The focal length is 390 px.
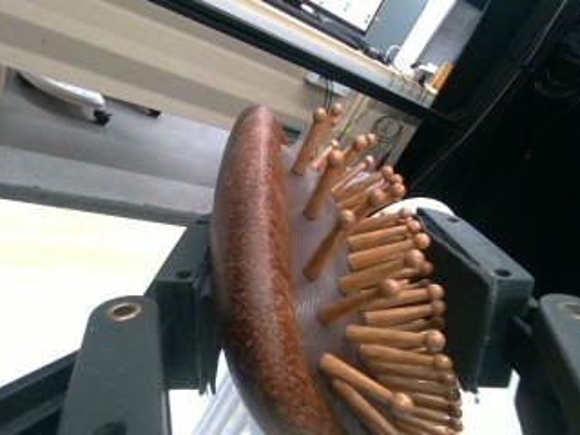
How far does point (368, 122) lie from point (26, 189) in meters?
1.21

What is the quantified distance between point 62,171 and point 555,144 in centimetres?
160.0

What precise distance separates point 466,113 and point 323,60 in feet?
1.84

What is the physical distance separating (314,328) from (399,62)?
5.712 ft

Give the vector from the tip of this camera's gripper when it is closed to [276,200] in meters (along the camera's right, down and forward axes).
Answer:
(-0.010, -0.011, -0.043)

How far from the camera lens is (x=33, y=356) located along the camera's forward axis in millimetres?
196

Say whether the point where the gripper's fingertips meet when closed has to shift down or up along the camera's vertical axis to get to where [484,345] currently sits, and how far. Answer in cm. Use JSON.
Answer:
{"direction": "down", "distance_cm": 1.8}

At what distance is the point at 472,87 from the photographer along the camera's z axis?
124.8 centimetres

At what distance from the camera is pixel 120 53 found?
1113 millimetres

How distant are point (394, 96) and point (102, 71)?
856 millimetres

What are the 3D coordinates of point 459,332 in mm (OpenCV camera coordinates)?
(35, 24, 83)

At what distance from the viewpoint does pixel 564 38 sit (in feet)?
3.83

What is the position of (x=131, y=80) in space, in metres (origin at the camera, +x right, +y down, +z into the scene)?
(-0.480, -0.414, 1.174)

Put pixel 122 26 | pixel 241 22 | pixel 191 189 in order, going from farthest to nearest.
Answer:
pixel 191 189 > pixel 122 26 > pixel 241 22

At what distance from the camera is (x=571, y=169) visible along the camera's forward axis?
121.2 centimetres

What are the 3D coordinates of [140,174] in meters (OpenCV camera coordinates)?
(-0.569, -0.162, 1.481)

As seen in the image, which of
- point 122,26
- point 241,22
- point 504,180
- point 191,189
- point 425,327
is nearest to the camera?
point 425,327

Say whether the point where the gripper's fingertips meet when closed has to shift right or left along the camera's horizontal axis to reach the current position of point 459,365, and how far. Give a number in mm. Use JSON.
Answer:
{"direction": "right", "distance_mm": 28}

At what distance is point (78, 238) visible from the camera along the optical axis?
298 millimetres

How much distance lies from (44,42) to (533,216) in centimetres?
154.6

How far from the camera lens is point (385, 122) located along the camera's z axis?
5.187 ft

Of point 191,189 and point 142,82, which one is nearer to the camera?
point 142,82

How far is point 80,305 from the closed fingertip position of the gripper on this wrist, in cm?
18.4

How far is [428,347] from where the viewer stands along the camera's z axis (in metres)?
0.08

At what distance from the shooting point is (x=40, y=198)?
114.6cm

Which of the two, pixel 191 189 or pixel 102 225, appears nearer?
pixel 102 225

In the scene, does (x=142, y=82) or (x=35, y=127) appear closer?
(x=142, y=82)
